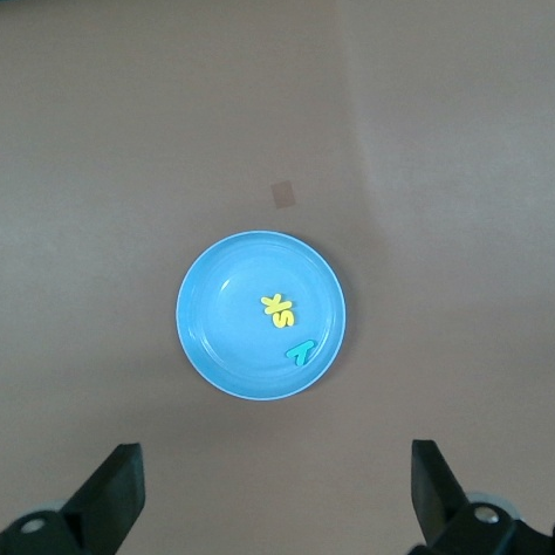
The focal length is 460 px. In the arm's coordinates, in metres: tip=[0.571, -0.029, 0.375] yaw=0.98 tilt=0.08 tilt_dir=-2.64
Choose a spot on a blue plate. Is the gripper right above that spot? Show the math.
Blue plate: pixel (221, 334)
Where the gripper would land: (322, 314)
Offset right in the picture ≈ -0.122 m
Offset up in the picture ≈ -0.023 m
Picture right, in the arm's axes = (cos(yaw), sin(yaw)) = (cos(0.98), sin(0.98)) = (0.557, 0.830)
Picture up, in the arm's axes = (-sin(yaw), cos(yaw)) = (-0.830, 0.557)
Move = offset right × picture right + offset up × picture up = -0.122 × (0.557, 0.830) + (-0.023) × (-0.830, 0.557) = (-0.049, -0.114) m
New position = tip + move = (0.571, -0.029) + (-0.049, -0.114) = (0.522, -0.143) m
Distance to move = √((-0.049)² + (-0.114)²) = 0.124 m
Lined up (within 0.02 m)? 0.124 ≥ 0.02, so no
